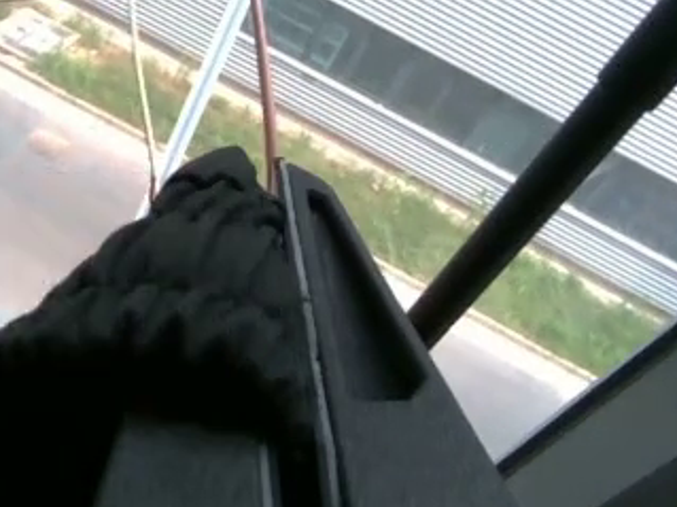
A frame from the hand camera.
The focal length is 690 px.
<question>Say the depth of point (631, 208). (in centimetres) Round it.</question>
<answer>77</answer>
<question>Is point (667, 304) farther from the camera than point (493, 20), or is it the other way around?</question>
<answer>point (667, 304)</answer>
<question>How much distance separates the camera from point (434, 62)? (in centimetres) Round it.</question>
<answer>72</answer>
